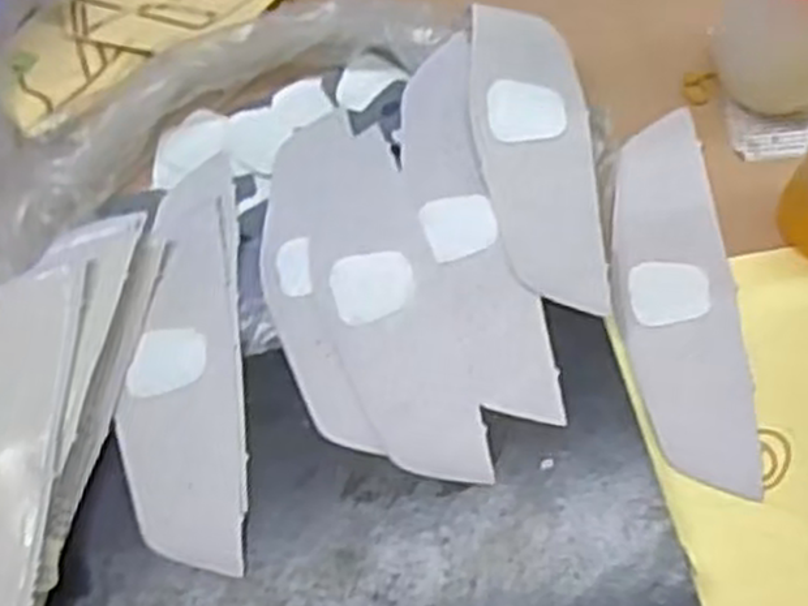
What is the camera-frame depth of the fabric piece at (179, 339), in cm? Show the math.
Edge pixels: (210, 158), (229, 576)
True size across the view ≈ 19.8 cm
Size in the image = √((229 − 210)² + (576 − 158)²) = 418 px
Focal length ≈ 990 px
Distance = focal length × true size ÷ size in the image = 990 × 19.8 ÷ 418 = 46.9 cm
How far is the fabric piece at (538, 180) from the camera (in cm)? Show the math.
Edge pixels: (517, 10), (552, 301)
True size across the view ≈ 14.2 cm
Size in the image = √((552 − 517)² + (301 − 10)²) = 293 px
Distance = focal length × true size ÷ size in the image = 990 × 14.2 ÷ 293 = 48.0 cm
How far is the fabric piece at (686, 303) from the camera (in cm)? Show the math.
Edge pixels: (662, 116), (734, 495)
True size across the view ≈ 18.9 cm
Size in the image = √((734 − 662)² + (495 − 116)²) = 386 px
Distance = focal length × true size ÷ size in the image = 990 × 18.9 ÷ 386 = 48.5 cm
